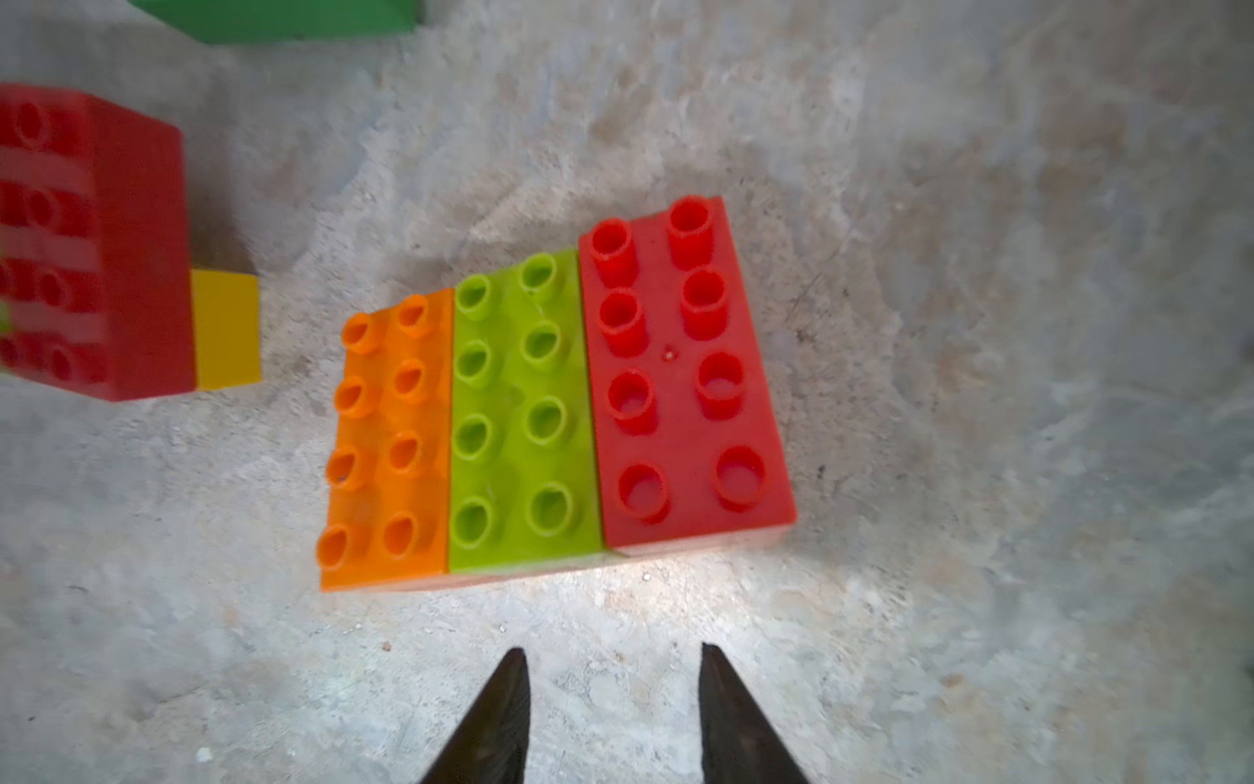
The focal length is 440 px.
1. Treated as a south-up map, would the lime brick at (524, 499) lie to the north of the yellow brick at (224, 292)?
Yes
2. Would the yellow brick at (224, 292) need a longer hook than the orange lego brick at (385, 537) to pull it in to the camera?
Yes
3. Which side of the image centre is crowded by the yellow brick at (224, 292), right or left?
Left
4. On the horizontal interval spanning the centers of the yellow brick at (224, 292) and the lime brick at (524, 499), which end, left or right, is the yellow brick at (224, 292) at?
Left
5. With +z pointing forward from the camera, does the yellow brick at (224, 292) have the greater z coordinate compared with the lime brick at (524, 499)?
Yes
